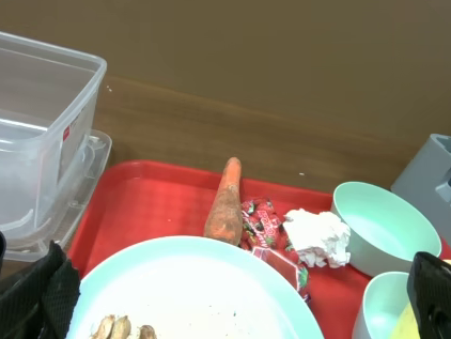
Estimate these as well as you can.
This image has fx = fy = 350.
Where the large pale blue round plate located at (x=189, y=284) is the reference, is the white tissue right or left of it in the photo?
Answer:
right
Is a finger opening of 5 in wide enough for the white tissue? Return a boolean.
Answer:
true
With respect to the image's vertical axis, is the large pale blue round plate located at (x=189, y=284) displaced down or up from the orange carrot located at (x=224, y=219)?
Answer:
down
